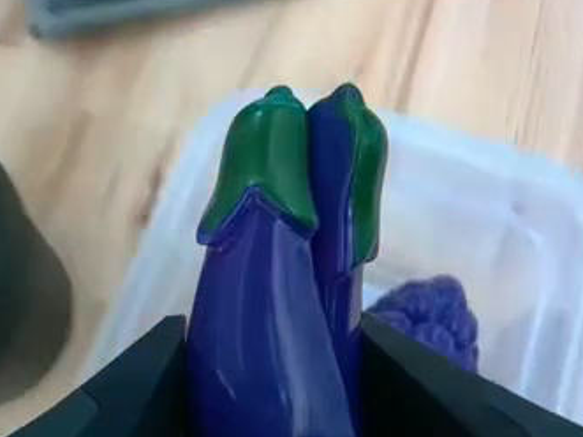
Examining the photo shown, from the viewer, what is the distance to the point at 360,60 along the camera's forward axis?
10.94 inches

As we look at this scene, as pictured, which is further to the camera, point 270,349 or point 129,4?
point 129,4

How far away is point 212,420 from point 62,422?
0.024 metres

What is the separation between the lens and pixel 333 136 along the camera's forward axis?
0.297 ft

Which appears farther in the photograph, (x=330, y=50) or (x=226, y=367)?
(x=330, y=50)

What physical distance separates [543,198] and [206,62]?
175mm

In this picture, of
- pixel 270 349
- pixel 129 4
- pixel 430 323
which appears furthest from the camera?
pixel 129 4

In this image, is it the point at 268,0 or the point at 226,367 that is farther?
the point at 268,0

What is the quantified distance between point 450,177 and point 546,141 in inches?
4.23

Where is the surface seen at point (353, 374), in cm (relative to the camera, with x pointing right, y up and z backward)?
(0.9, -2.4, -8.9)

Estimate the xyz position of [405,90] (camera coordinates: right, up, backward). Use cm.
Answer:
(5.1, 5.8, -27.2)

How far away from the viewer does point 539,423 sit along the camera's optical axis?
6.7 centimetres

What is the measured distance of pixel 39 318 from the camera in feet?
0.644

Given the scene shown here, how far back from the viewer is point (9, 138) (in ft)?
0.894

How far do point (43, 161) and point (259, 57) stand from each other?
0.118 metres

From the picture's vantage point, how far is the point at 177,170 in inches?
6.65

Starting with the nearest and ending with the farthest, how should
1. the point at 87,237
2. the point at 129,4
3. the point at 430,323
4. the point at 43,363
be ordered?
the point at 430,323
the point at 43,363
the point at 87,237
the point at 129,4

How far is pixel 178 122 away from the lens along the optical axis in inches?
10.70

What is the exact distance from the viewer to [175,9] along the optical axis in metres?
0.288

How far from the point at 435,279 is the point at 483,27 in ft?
0.430

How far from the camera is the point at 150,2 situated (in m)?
0.280

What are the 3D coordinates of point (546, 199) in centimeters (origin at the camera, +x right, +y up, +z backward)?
(6.8, 0.5, -16.6)

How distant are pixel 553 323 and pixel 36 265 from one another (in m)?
0.163
